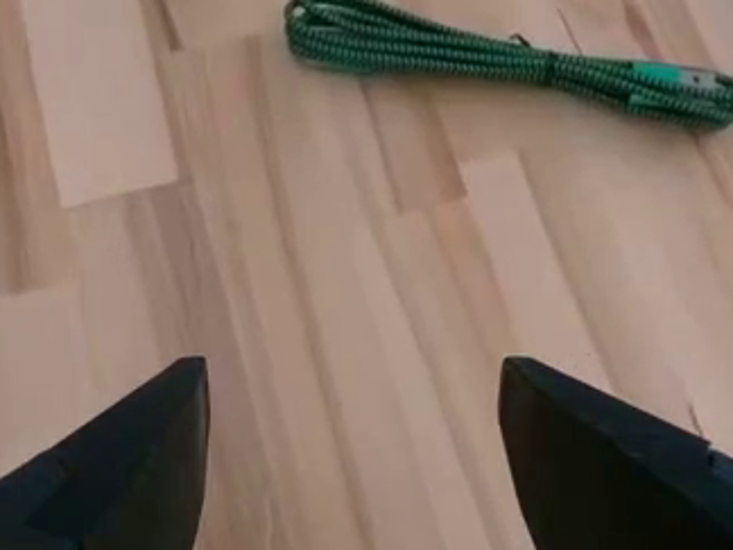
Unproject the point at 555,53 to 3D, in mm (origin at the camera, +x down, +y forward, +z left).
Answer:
(-81, 272, -68)

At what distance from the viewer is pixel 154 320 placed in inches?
9.27

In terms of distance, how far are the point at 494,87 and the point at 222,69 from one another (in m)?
0.102

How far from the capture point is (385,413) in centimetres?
23.9

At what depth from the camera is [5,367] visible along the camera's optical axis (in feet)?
0.736

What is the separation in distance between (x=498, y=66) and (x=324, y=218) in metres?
0.085

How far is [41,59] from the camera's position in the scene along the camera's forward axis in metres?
0.255

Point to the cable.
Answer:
(494, 57)

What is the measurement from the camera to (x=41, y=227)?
0.238 meters

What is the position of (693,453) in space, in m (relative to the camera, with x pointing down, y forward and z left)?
(0.018, 0.078, -0.033)

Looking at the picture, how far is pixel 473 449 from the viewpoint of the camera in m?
0.240

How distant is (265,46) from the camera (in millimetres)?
270

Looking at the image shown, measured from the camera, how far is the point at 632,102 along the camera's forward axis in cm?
27.1

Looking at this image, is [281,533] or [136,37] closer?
[281,533]

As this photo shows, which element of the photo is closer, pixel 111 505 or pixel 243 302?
pixel 111 505

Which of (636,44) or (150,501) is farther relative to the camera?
(636,44)

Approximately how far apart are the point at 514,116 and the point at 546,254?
0.177ft

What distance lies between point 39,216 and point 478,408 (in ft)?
0.526
